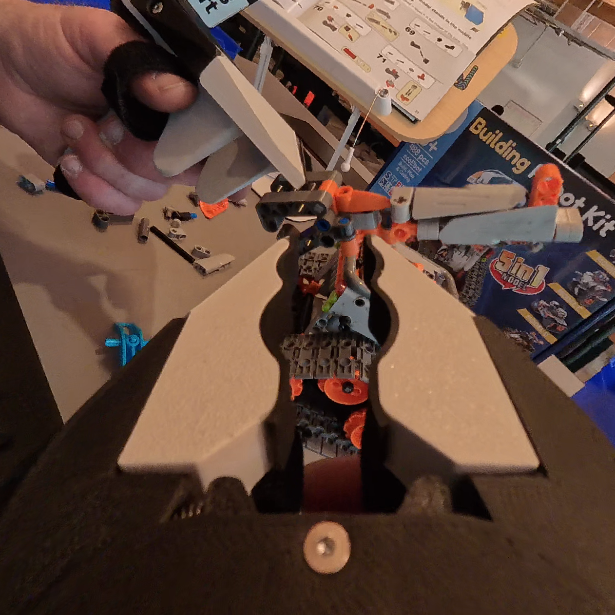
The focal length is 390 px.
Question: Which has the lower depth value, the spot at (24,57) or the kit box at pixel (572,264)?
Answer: Looking at the spot at (24,57) and the kit box at pixel (572,264), what sits nearer the lens is the spot at (24,57).

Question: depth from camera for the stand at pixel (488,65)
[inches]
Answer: The distance from the camera to the stand at pixel (488,65) is 17.5 inches.

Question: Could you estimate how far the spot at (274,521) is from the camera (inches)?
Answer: The depth of the spot at (274,521) is 2.2 inches.

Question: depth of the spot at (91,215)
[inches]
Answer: The estimated depth of the spot at (91,215) from the camera is 12.5 inches.

